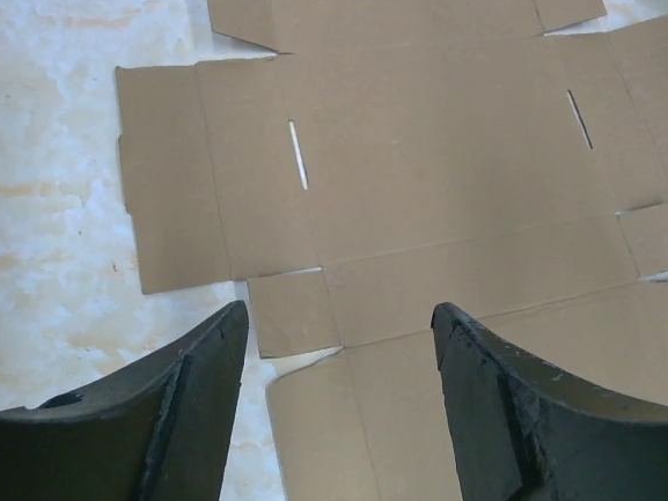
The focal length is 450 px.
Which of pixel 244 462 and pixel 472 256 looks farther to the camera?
pixel 472 256

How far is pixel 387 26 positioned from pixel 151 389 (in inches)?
15.52

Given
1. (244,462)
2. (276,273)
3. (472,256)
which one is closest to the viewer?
(244,462)

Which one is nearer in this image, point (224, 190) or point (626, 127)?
point (224, 190)

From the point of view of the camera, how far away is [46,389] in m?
0.280

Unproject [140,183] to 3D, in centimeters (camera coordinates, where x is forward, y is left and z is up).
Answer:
(32.6, 13.8, 4.8)

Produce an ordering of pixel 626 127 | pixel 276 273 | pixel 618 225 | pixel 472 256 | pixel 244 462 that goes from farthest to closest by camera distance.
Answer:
1. pixel 626 127
2. pixel 618 225
3. pixel 472 256
4. pixel 276 273
5. pixel 244 462

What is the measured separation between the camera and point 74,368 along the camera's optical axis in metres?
0.286

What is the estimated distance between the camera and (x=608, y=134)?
400mm

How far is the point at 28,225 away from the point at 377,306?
24.6 cm

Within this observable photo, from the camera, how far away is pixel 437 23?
0.406 m

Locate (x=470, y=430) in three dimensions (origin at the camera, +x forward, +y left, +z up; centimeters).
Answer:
(10.8, -3.3, -4.4)

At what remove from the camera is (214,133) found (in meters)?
0.345

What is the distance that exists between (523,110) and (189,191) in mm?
290

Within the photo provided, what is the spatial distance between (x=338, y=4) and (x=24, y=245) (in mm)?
313

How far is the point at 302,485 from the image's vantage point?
28.5 centimetres

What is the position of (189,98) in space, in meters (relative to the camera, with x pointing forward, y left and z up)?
(0.350, 0.111, 0.117)

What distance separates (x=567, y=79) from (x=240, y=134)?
0.302 metres

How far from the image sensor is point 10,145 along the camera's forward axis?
0.320 m

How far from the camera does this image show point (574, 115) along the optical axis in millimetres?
400

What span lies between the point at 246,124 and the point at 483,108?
0.201m

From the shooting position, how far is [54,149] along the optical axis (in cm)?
32.4

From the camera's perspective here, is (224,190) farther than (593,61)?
No
